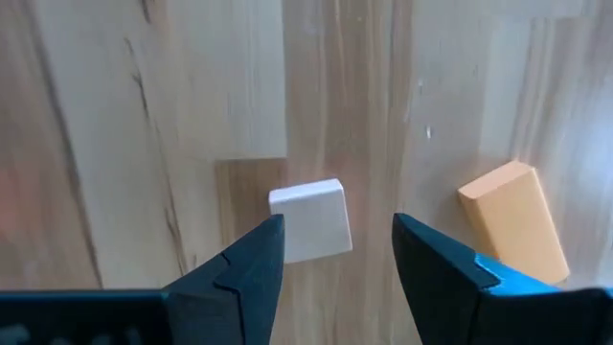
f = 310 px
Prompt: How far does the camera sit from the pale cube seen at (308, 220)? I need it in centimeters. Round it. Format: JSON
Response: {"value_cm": 13}

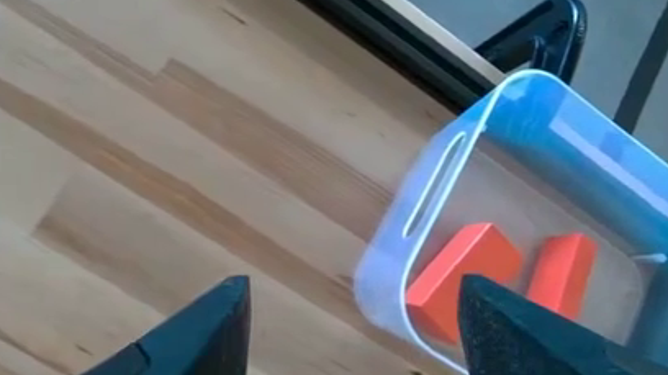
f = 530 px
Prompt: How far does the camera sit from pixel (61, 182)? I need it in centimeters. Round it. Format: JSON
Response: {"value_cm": 26}

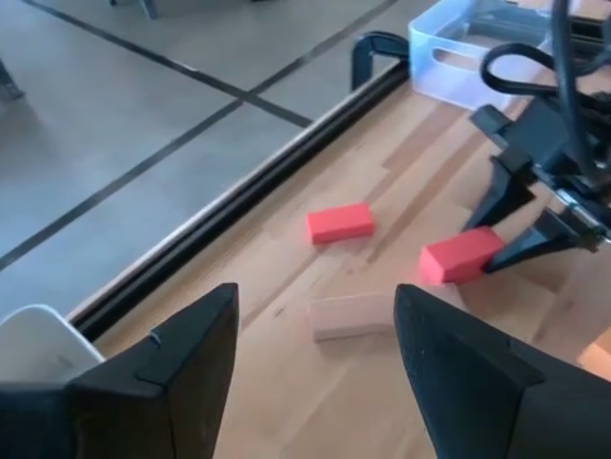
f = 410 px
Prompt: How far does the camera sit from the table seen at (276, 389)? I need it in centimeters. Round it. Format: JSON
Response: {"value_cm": 31}

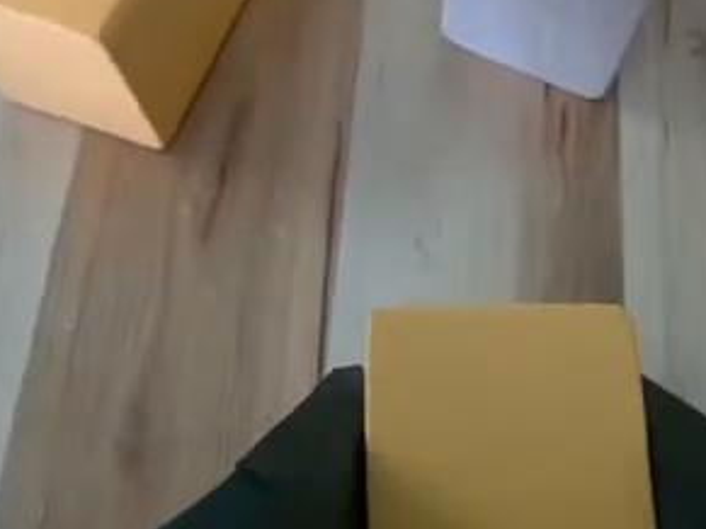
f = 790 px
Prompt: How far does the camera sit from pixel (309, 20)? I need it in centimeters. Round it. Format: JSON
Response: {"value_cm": 14}

